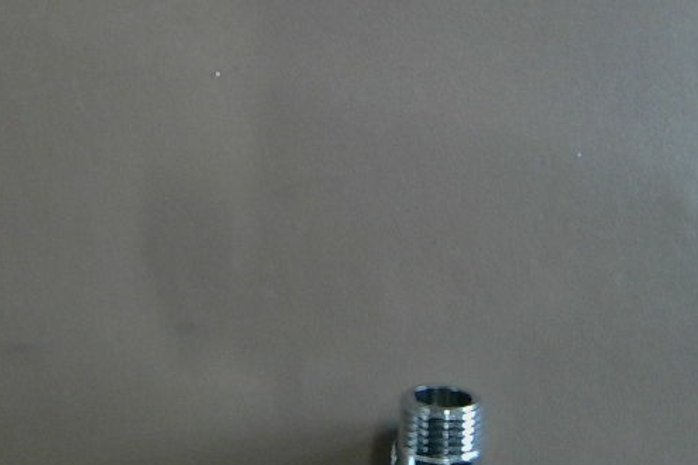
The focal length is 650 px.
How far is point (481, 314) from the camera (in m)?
0.188
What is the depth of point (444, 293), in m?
0.188
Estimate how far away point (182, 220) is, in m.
0.189
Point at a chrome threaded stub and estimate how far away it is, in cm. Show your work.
Pixel: (435, 457)
Edge pixels: (396, 440), (480, 440)
Apparent size = 480 - 396 = 84 px
Actual size ≈ 2.0 cm
Depth = focal length * actual size / apparent size = 650 * 2.0 / 84 = 15.5 cm
